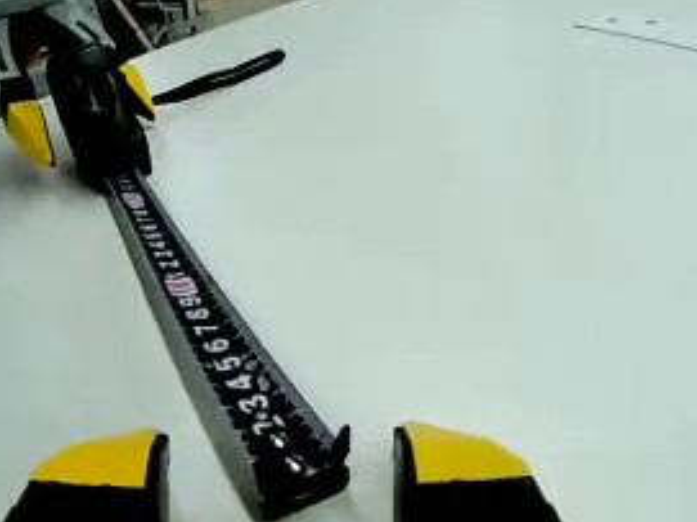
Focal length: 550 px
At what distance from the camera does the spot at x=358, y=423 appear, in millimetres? The depth is 150 millimetres.
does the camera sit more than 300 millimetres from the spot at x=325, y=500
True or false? false
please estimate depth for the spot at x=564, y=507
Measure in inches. Its depth is about 4.6 inches.
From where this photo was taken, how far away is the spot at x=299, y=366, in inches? Its depth is about 6.7 inches.
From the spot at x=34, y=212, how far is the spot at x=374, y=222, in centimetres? About 22.0 centimetres apart.
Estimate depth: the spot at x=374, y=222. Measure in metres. I'd say 0.228 metres.
